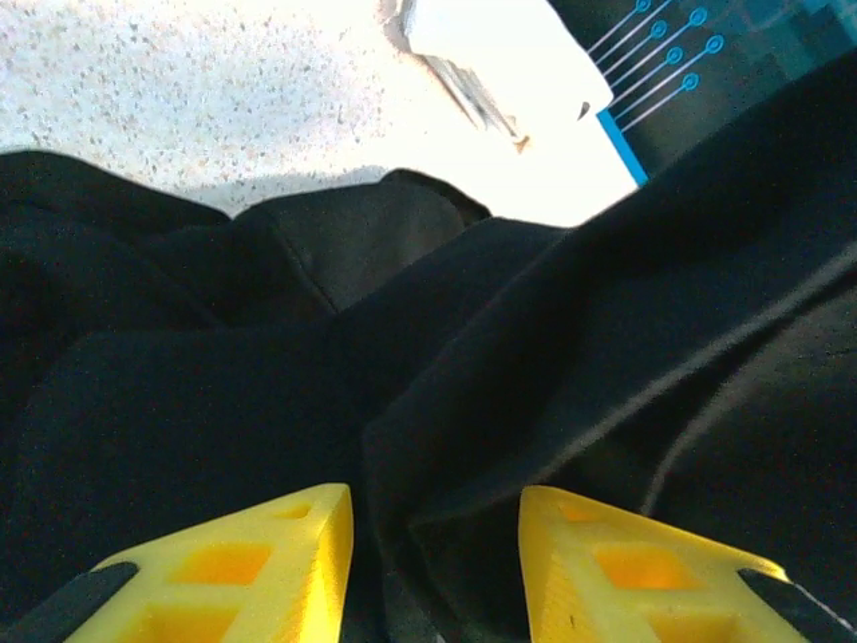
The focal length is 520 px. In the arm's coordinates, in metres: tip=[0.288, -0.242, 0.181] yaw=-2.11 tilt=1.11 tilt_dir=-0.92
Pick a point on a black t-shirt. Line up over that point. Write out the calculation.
Black t-shirt: pixel (442, 389)
Going straight down, the gripper lands at: (435, 512)
Offset right in the image ≈ -0.009 m
Offset up in the image ≈ 0.018 m
Image right, in the arm's axes = (cos(yaw), sin(yaw)) = (cos(-2.11), sin(-2.11)) = (-0.513, -0.858)
Image up, in the arm's axes = (-sin(yaw), cos(yaw)) = (0.858, -0.513)
Move = offset right × image right + offset up × image up = -0.009 × (-0.513, -0.858) + 0.018 × (0.858, -0.513) = (0.020, -0.002) m
New position = tip + move = (0.288, -0.242) + (0.020, -0.002) = (0.308, -0.244) m
Distance to move = √(0.020² + (-0.002)²) = 0.02010 m
Lined up before moving (within 0.02 m)? 0.02010 ≥ 0.02, so no
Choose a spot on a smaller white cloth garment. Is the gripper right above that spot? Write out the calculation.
Smaller white cloth garment: pixel (496, 54)
Going straight down, the gripper lands at: (435, 512)
Offset right in the image ≈ 0.146 m
Offset up in the image ≈ 0.399 m
Image right, in the arm's axes = (cos(yaw), sin(yaw)) = (cos(-2.11), sin(-2.11)) = (-0.513, -0.858)
Image up, in the arm's axes = (-sin(yaw), cos(yaw)) = (0.858, -0.513)
Move = offset right × image right + offset up × image up = 0.146 × (-0.513, -0.858) + 0.399 × (0.858, -0.513) = (0.267, -0.330) m
New position = tip + move = (0.288, -0.242) + (0.267, -0.330) = (0.555, -0.572) m
Distance to move = √(0.267² + (-0.330)²) = 0.424 m
Lined up (within 0.02 m)? 0.424 ≥ 0.02, so no
